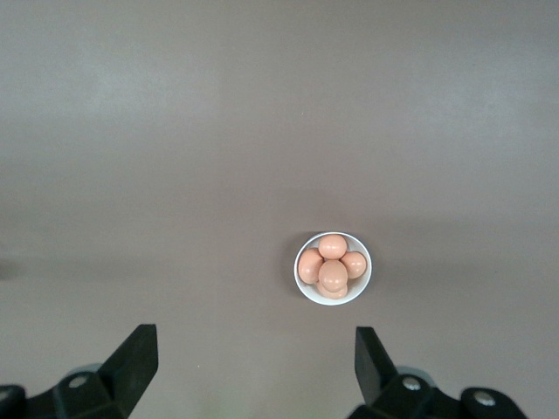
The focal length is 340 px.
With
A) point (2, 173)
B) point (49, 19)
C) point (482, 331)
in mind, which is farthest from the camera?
point (482, 331)

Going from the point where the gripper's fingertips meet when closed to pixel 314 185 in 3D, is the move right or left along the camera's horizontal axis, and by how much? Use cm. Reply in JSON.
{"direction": "right", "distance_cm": 6.3}

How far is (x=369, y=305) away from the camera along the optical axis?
578 millimetres

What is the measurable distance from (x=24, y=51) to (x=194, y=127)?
26.6cm

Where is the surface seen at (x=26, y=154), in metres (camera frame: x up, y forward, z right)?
(0.089, 0.522, -0.398)

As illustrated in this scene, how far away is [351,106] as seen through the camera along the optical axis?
51.3 centimetres

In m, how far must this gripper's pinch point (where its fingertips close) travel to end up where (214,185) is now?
0.396

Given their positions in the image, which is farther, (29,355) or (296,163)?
(29,355)

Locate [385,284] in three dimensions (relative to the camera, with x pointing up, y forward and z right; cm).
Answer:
(-12.4, 57.0, 17.6)

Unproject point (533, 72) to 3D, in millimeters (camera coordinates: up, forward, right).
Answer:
(209, 506, 380)

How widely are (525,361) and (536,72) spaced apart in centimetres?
49.3

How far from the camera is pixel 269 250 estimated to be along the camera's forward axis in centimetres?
55.7

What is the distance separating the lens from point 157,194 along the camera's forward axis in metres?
0.537

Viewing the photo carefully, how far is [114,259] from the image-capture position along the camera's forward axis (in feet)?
1.830

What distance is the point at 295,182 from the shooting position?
53.5 centimetres

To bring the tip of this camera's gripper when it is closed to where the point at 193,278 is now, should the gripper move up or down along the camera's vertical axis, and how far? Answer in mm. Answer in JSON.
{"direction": "down", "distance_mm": 53}

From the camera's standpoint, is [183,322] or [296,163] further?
[183,322]

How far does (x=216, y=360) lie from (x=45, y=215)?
14.77 inches

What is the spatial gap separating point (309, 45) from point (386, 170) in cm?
22.2

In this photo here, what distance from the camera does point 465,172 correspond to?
0.534 meters

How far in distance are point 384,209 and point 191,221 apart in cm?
31.2

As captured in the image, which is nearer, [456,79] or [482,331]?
[456,79]

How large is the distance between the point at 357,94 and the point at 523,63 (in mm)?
253

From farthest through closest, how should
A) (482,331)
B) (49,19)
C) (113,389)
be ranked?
(482,331) > (49,19) > (113,389)

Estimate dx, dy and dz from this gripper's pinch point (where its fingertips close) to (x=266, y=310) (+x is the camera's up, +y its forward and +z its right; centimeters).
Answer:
(-11.1, 41.5, -1.4)

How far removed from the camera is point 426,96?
0.511 meters

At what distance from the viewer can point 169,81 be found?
1.649ft
